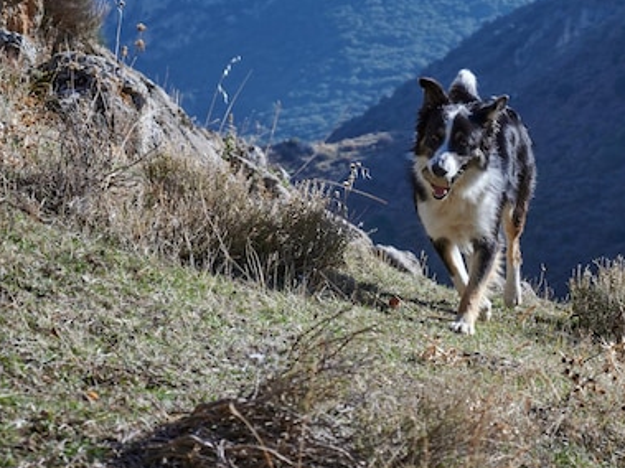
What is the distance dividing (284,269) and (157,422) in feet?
11.4

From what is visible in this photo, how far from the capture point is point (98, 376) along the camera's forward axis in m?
4.15

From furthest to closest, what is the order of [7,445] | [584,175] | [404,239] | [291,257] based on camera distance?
1. [584,175]
2. [404,239]
3. [291,257]
4. [7,445]

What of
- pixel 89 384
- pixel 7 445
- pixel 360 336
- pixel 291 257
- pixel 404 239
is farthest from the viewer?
pixel 404 239

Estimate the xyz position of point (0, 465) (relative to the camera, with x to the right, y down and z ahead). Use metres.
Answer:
(-0.94, 0.70, 3.33)

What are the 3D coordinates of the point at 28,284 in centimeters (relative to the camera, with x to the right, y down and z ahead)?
(-125, 22, 488)

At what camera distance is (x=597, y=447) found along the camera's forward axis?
4605mm

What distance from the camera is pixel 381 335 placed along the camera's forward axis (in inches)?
230

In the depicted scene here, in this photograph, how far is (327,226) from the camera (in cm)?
787

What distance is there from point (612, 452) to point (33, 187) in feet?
11.5

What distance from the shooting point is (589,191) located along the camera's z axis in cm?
5842

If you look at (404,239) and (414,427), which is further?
(404,239)

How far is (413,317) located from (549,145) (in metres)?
64.1

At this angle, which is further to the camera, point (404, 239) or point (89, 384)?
point (404, 239)

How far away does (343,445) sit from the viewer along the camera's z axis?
3.66 meters

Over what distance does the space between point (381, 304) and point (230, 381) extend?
9.69 ft

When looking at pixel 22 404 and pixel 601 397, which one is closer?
pixel 22 404

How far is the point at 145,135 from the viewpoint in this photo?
858cm

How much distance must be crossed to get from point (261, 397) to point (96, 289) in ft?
5.50

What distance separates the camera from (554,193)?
195ft

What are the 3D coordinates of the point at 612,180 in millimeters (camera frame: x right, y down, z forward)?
(16453, -2939, 60109)

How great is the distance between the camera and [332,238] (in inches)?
308

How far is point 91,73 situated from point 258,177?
1.71 metres
